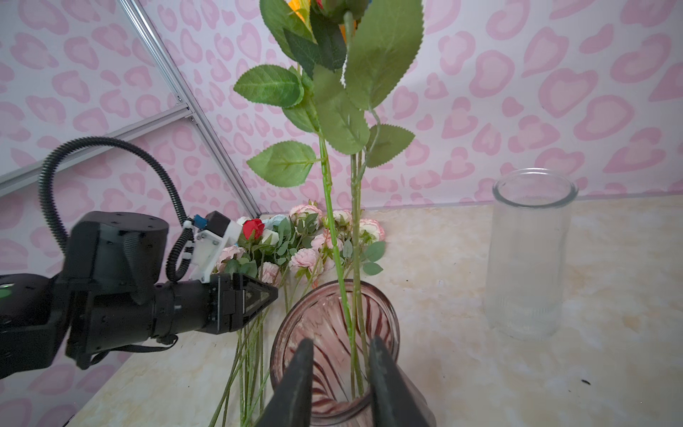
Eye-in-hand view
> Would the vase @ (314, 321) need a longer hook than the pale pink flower @ (371, 226) to pull it in to the camera?
Options: no | yes
no
> In the camera image, does the pale pink flower @ (371, 226) fail to be on the gripper's left?
Options: yes | no
yes
> If the gripper traveled in a straight line from the camera to each object, which trip would be shorter, the pale pink flower @ (371, 226) or the vase @ (314, 321)?
Options: the vase | the pale pink flower
the vase
> Fill the blank with right or left so the sentence is incorrect for the camera view: 'The gripper is not to the ___ of the pale pink flower @ (371, 226).'
Options: right | left
left
